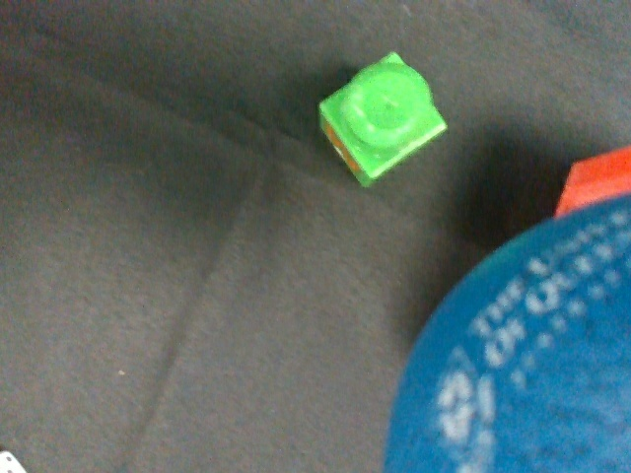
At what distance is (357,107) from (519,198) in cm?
8.9

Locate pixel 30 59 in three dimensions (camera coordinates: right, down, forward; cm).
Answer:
(-11.4, -7.1, 24.2)

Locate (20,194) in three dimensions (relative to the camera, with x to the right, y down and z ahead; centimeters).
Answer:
(-11.9, -1.7, 24.2)

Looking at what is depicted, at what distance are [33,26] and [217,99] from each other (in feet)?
0.260

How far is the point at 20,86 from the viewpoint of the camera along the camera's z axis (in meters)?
0.242

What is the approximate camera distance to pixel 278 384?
0.786ft

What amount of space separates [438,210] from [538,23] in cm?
8.2

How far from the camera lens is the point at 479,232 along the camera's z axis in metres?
0.237

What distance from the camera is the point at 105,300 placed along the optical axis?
0.241m

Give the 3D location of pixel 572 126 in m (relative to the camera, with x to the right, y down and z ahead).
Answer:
(0.100, -0.043, 0.236)

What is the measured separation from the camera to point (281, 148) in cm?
23.9

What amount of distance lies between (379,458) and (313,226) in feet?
0.315

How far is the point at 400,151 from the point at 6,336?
0.172 metres

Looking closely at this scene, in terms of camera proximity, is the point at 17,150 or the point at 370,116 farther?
the point at 17,150

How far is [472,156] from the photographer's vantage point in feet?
0.778

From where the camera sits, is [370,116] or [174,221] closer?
[370,116]

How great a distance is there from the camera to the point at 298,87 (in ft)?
0.783

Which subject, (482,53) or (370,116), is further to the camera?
(482,53)

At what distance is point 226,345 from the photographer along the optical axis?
24.0cm

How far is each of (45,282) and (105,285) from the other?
0.024 m

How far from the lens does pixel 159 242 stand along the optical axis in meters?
0.241
